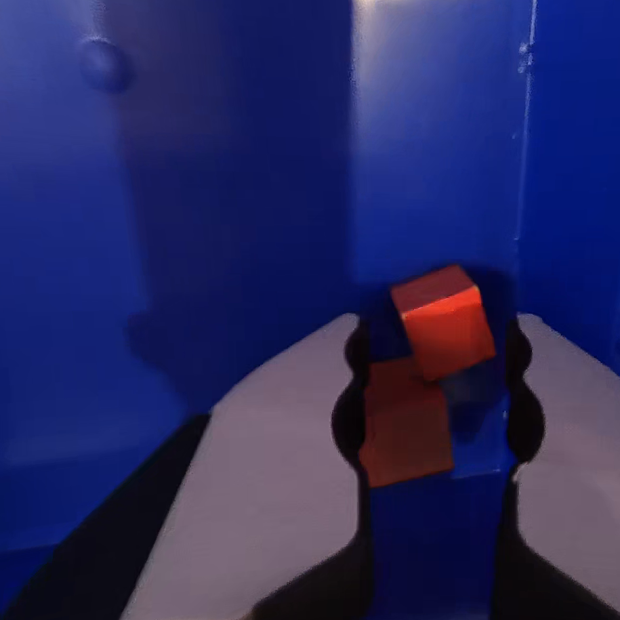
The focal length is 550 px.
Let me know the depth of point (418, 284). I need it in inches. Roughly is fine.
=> approximately 6 in
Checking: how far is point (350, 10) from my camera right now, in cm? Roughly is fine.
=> approximately 12 cm
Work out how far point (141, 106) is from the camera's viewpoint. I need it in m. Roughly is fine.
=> approximately 0.13 m
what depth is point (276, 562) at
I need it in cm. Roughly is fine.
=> approximately 7 cm
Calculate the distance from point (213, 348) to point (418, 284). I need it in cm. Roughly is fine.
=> approximately 6 cm
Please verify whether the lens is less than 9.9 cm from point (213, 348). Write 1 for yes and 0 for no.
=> 0
